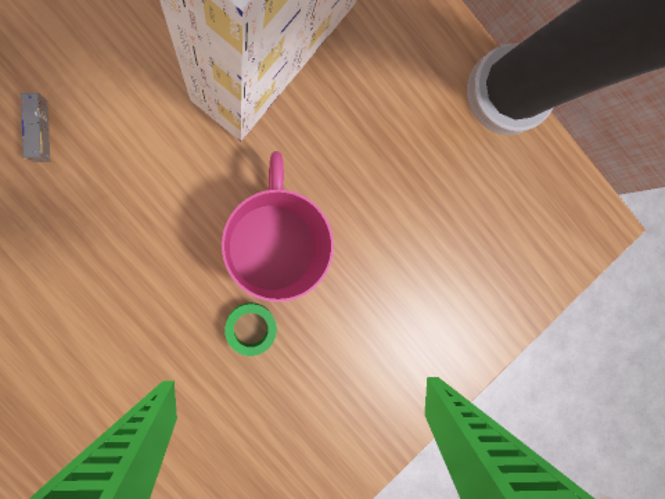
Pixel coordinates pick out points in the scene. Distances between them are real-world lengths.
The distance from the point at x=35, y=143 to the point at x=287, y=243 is 243 mm.
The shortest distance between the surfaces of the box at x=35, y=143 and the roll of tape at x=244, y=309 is 219 mm.
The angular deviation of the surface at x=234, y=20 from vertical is 0°.
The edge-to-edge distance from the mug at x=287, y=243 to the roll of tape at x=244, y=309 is 12 mm.
